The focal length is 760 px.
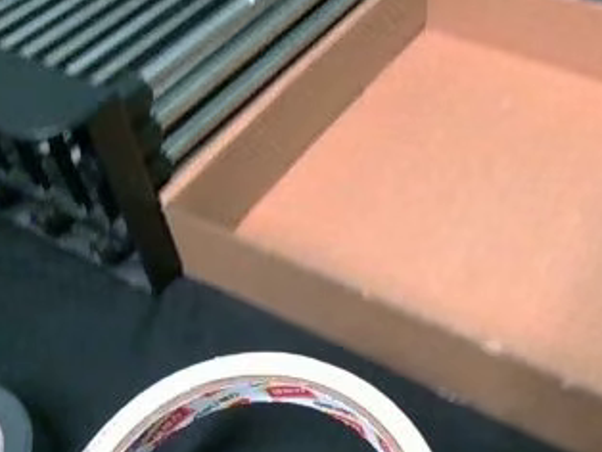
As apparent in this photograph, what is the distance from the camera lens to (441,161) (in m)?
0.33

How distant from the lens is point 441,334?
22.2 centimetres

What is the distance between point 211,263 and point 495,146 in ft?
0.45

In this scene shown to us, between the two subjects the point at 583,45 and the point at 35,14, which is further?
the point at 35,14

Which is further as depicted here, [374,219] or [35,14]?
[35,14]

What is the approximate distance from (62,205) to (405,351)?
0.14m

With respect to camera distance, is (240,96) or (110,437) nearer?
(110,437)

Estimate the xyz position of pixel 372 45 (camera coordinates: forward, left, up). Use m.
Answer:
(0.358, -0.034, 0.085)

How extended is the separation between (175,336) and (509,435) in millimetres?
123

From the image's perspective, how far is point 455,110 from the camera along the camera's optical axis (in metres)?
0.35

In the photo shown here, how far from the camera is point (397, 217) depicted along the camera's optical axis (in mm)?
306

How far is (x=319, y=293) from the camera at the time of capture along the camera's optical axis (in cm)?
24.9

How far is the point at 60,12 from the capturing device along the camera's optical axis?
42.8cm

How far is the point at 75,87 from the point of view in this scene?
24.1 cm

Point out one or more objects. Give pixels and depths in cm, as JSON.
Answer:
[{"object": "silver tape", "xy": [8, 449], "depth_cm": 22.8}, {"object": "white tape", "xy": [236, 372], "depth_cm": 19.1}]

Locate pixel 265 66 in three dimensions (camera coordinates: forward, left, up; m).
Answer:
(0.309, 0.013, 0.063)

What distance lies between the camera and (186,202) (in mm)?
279
